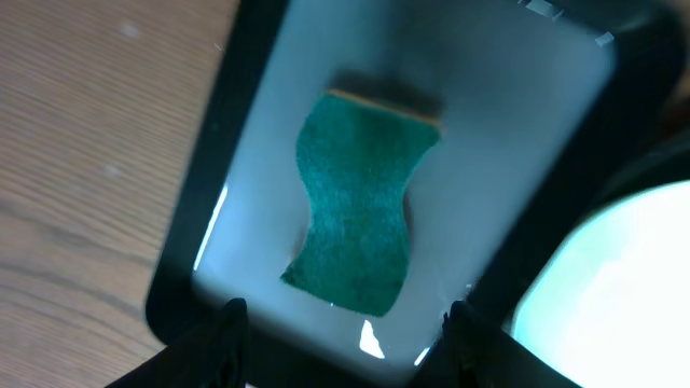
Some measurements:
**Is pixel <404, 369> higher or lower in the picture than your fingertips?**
lower

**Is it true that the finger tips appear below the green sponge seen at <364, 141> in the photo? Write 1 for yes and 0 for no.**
1

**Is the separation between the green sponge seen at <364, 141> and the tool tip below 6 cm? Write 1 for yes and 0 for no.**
0

